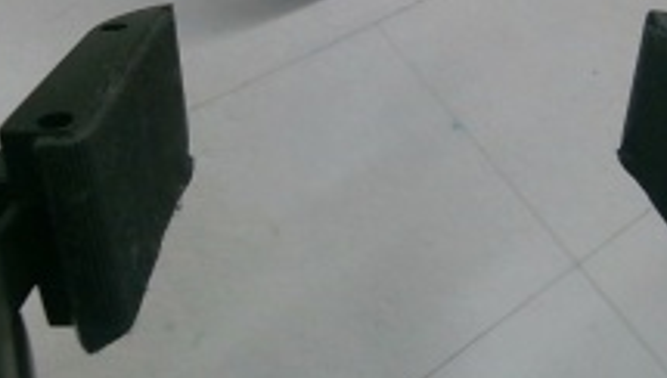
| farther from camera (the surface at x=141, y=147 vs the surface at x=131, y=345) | the surface at x=131, y=345 |
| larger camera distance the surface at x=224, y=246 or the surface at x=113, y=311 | the surface at x=224, y=246 |
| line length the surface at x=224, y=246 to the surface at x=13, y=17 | 0.095m |
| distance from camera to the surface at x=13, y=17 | 0.195m |
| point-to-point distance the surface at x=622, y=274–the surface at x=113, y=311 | 0.134m |
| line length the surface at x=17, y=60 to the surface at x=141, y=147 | 0.120m |
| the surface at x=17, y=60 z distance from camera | 0.188m |
